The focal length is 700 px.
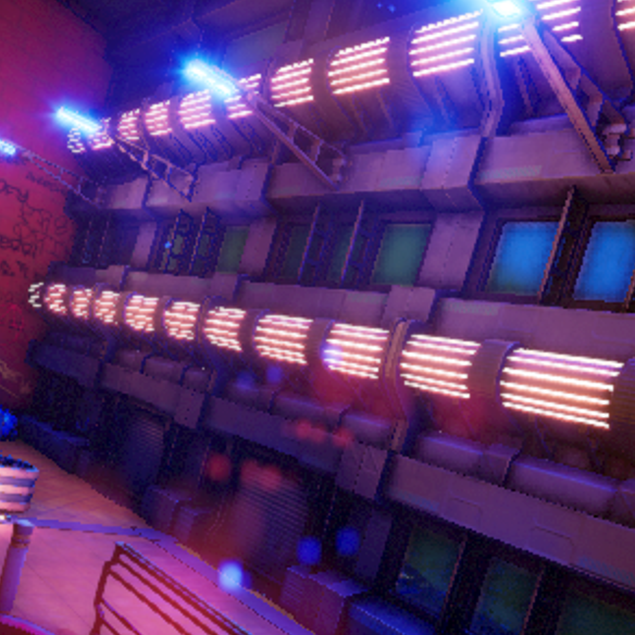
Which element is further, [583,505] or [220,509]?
[220,509]

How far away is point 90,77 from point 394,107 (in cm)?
1307

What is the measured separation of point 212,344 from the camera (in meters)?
13.8

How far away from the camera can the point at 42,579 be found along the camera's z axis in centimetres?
897

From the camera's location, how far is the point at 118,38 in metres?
22.2

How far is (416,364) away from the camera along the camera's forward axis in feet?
31.7

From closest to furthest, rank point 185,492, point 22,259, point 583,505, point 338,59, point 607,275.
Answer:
point 583,505, point 607,275, point 338,59, point 185,492, point 22,259

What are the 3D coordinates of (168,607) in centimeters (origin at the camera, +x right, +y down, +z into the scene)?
(-213, 414, 926)

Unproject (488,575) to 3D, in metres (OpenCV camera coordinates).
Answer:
(2.36, 3.58, 9.21)

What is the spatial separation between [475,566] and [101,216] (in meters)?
15.6

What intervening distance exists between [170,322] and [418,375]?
6.78 m

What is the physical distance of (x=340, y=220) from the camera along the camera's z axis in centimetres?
1343

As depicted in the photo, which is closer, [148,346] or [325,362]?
[325,362]

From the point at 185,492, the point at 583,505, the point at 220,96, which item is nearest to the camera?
the point at 583,505

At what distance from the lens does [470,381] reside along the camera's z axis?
8862 millimetres

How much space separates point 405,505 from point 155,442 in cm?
805

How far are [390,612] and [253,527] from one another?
3.83 metres

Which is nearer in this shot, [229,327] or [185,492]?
[229,327]

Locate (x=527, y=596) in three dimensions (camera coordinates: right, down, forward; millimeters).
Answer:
(2757, 3684, 8730)

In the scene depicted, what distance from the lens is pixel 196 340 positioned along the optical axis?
1387 cm

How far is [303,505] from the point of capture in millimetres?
11933

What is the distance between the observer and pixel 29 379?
841 inches

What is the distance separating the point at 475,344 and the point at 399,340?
1.17 metres
